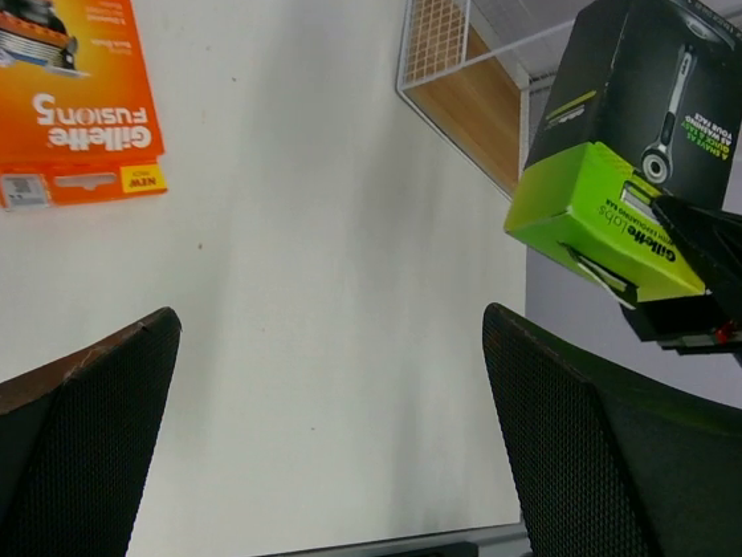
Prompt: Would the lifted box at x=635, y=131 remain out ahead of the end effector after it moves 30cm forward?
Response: No

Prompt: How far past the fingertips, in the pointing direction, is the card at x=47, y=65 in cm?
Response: 17.6cm

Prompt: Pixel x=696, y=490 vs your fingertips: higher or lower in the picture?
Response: Lower

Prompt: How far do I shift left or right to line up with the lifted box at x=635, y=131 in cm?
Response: Right 17.0cm

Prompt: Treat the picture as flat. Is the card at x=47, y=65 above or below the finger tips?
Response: Above

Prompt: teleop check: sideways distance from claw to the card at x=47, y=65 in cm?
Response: Left 15.3cm

